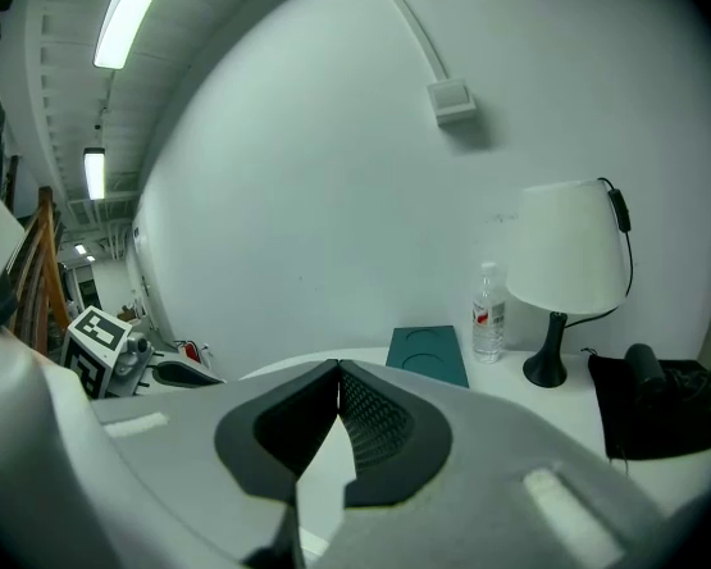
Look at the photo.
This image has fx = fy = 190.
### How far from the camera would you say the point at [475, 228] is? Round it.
15 in

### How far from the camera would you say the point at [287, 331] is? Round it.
29 in

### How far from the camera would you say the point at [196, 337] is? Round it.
54 in

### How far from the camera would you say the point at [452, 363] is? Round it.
13 in

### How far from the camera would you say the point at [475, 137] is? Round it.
12 in

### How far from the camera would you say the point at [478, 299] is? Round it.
15 in

